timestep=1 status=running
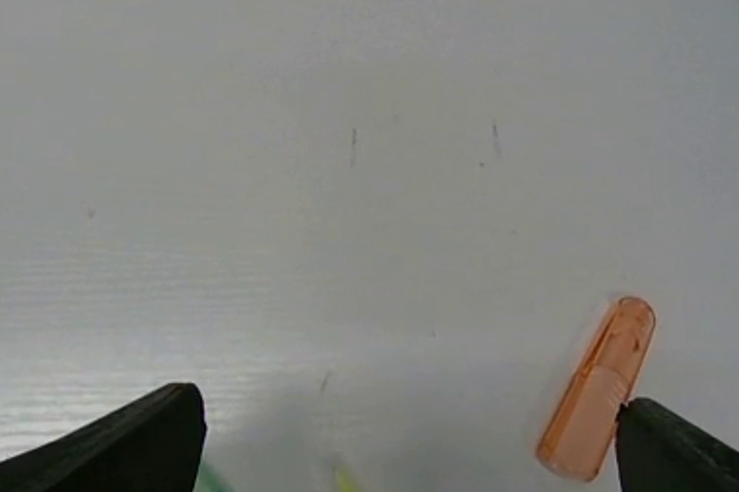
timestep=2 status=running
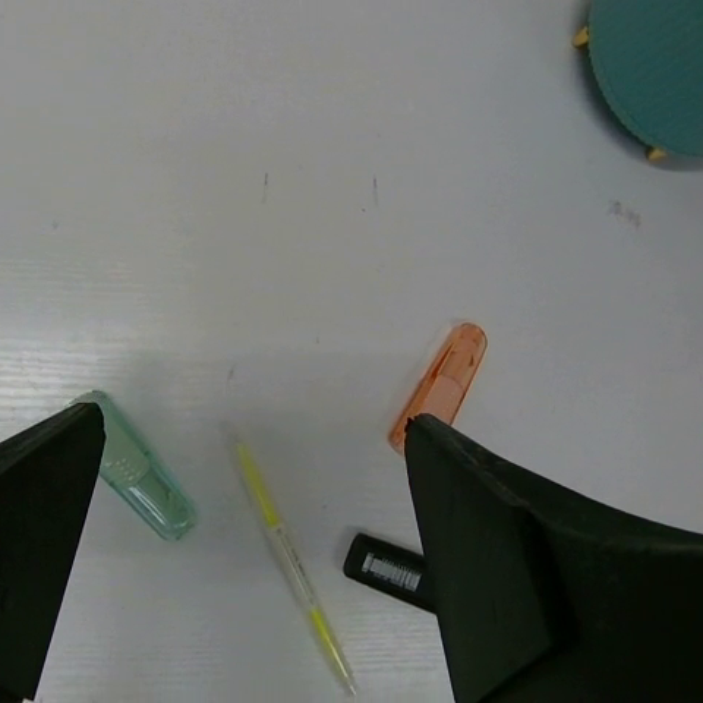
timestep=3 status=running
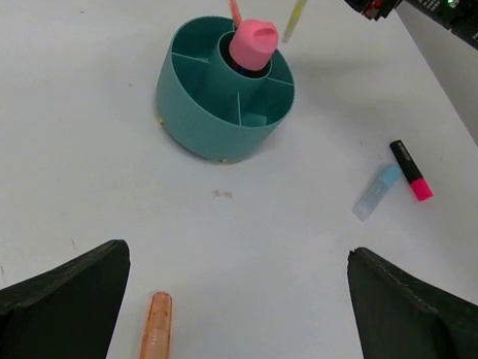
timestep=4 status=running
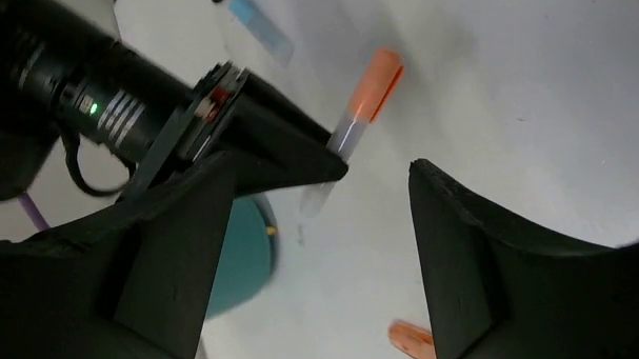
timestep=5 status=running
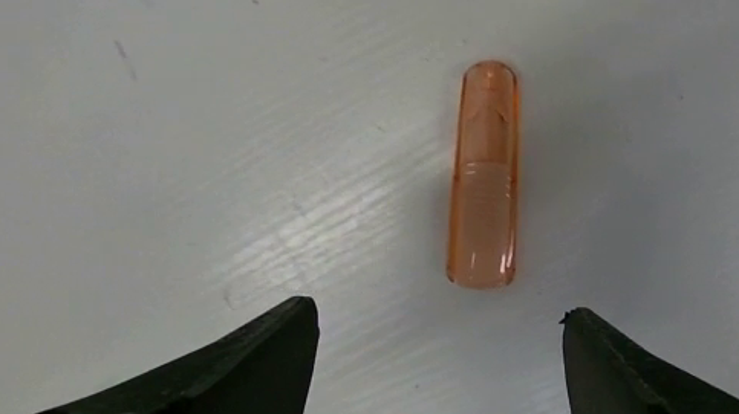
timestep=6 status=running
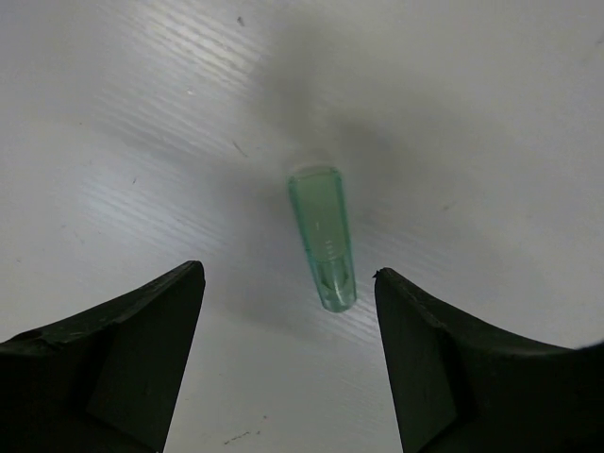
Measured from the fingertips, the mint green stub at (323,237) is 53mm away.
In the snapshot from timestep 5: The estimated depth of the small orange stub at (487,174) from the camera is 225mm.
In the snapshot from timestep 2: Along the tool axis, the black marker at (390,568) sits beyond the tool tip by 24mm.
